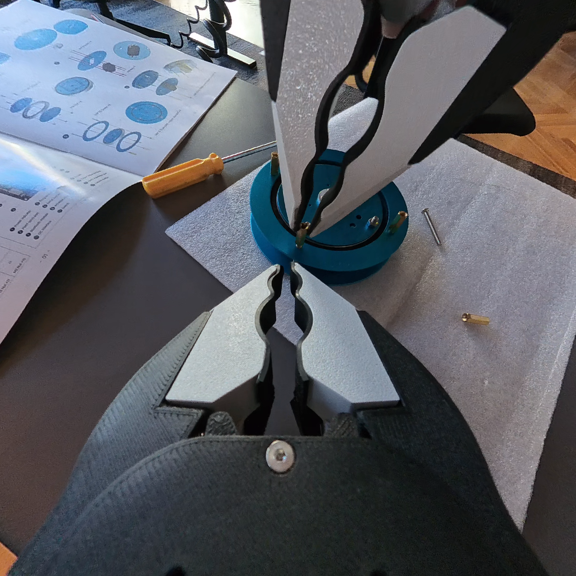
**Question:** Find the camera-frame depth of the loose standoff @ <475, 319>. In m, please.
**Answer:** 0.169

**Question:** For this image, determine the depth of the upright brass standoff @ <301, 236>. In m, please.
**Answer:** 0.150

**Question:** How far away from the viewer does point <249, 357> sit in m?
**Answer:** 0.077

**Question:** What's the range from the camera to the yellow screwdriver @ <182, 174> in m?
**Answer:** 0.203

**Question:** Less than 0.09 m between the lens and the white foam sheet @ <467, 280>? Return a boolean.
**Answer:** false

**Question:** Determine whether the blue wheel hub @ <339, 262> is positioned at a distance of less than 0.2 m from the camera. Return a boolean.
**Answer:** true

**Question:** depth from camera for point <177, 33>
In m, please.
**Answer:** 1.772

